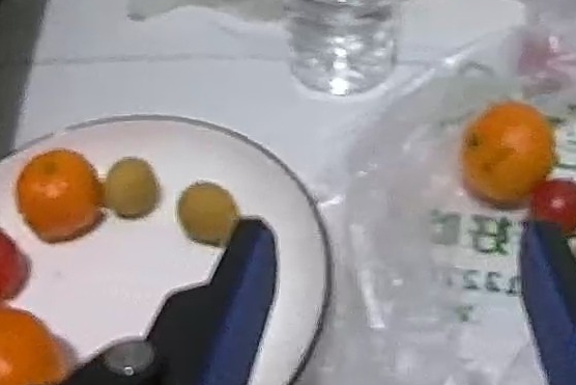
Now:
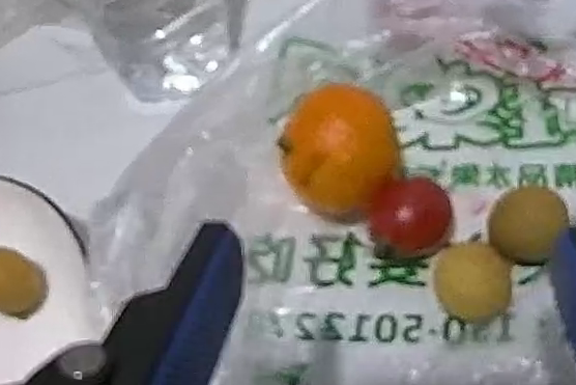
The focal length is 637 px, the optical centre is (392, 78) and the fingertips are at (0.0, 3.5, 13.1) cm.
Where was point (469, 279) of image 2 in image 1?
out of view
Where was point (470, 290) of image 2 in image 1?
out of view
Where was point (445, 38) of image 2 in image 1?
out of view
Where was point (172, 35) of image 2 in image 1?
[369, 41]
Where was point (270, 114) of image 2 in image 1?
[444, 118]
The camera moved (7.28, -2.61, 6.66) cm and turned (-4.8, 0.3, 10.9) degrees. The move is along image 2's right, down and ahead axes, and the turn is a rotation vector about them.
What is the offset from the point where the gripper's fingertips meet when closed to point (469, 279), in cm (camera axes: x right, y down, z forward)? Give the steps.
In image 1: out of view, so can't triangulate
Estimated depth ≈ 17.9 cm
Right of the camera ≈ 2.3 cm
Down from the camera ≈ 5.9 cm
From the fingertips = (right, down, depth) - fingertips = (2.3, 5.9, 17.9) - (0.0, 3.5, 13.1) = (2.3, 2.4, 4.8) cm
Between the fingers? no
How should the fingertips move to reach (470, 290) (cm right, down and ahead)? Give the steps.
In image 1: out of view, so can't triangulate
Estimated depth ≈ 17.8 cm
Right of the camera ≈ 2.3 cm
Down from the camera ≈ 6.2 cm
From the fingertips = (right, down, depth) - fingertips = (2.3, 6.2, 17.8) - (0.0, 3.5, 13.1) = (2.3, 2.7, 4.7) cm
Between the fingers? no
